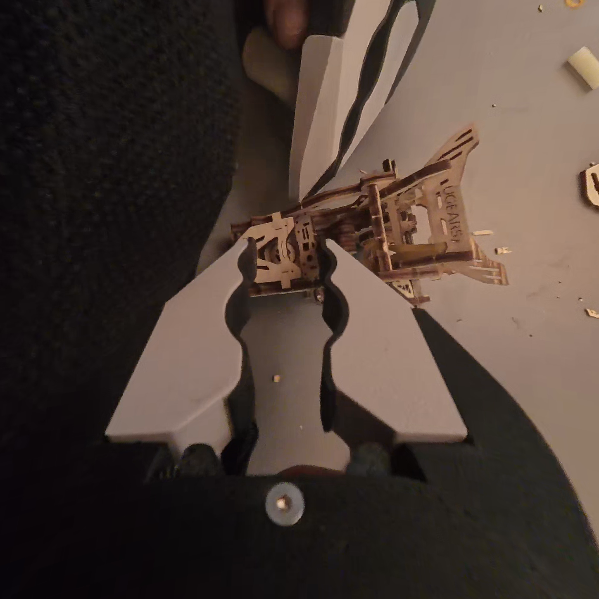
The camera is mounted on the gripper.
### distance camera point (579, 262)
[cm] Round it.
about 20 cm

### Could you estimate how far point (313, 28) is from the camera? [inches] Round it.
about 4 in

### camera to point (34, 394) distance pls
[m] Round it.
about 0.07 m

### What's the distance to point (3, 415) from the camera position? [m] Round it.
about 0.07 m

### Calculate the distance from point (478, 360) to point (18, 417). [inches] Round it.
about 8 in

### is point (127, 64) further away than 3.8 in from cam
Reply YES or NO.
NO

